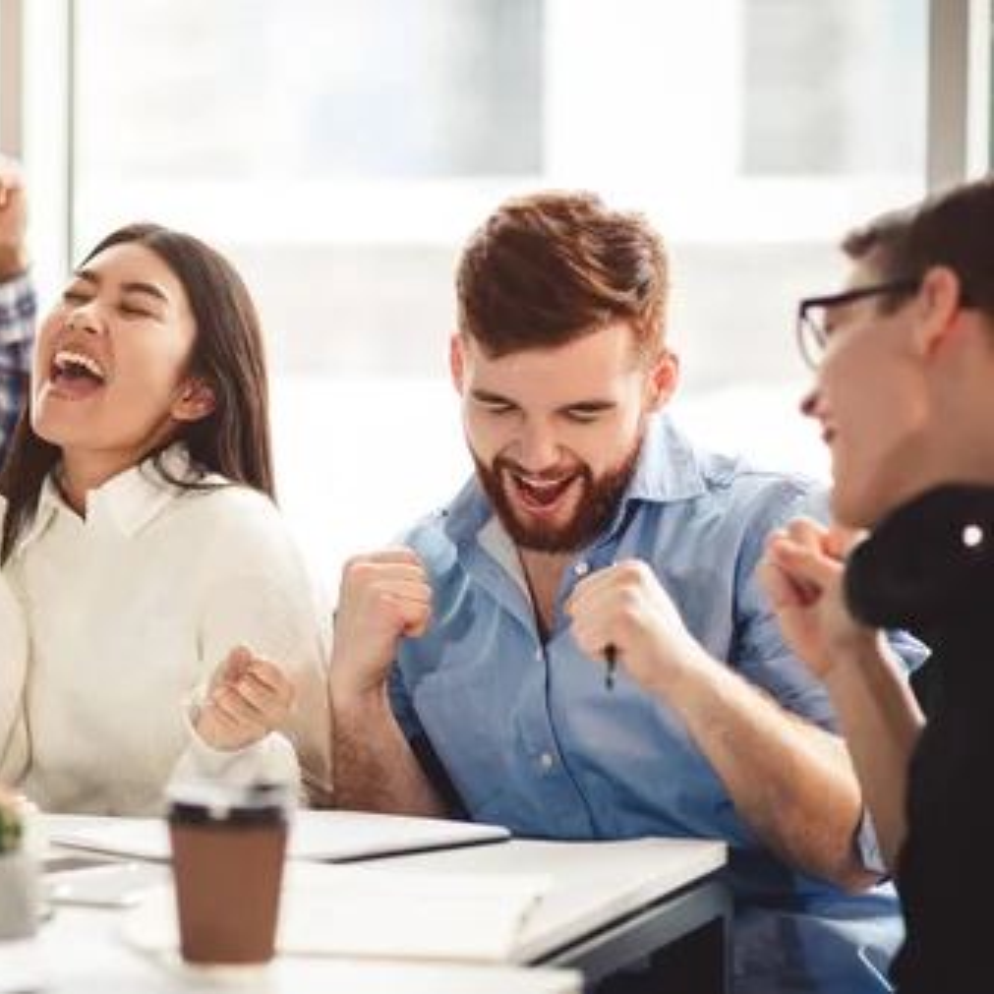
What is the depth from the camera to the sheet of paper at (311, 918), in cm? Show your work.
Edge pixels: (136, 902), (529, 915)
True span across the view ≈ 26.5 cm
Span in pixels = √((529 − 136)² + (915 − 902)²) = 393 px
Focal length ≈ 3850 px
Depth = focal length × true span / span in pixels = 3850 × 26.5 / 393 = 259.6 cm
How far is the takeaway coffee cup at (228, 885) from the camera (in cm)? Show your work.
Edge pixels: (226, 785), (226, 965)
True span across the view ≈ 11.5 cm
Span in pixels = 965 − 785 = 180 px
Depth = focal length × true span / span in pixels = 3850 × 11.5 / 180 = 246.0 cm
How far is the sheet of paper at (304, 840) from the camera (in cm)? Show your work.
Edge pixels: (46, 835), (509, 835)
True span across the view ≈ 35.4 cm
Span in pixels = 509 − 46 = 463 px
Depth = focal length × true span / span in pixels = 3850 × 35.4 / 463 = 294.4 cm
